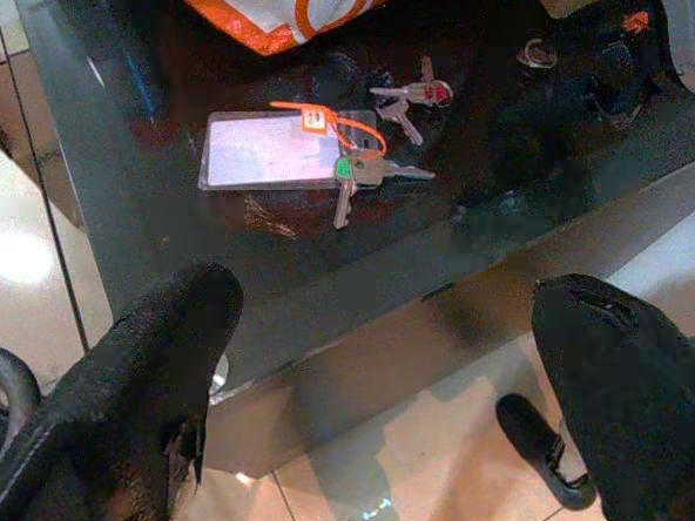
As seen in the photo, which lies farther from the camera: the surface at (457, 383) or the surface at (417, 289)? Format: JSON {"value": "surface at (457, 383)"}
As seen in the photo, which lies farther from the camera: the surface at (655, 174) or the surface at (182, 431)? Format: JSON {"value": "surface at (655, 174)"}
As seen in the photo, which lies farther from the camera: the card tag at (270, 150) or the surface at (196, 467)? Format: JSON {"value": "card tag at (270, 150)"}
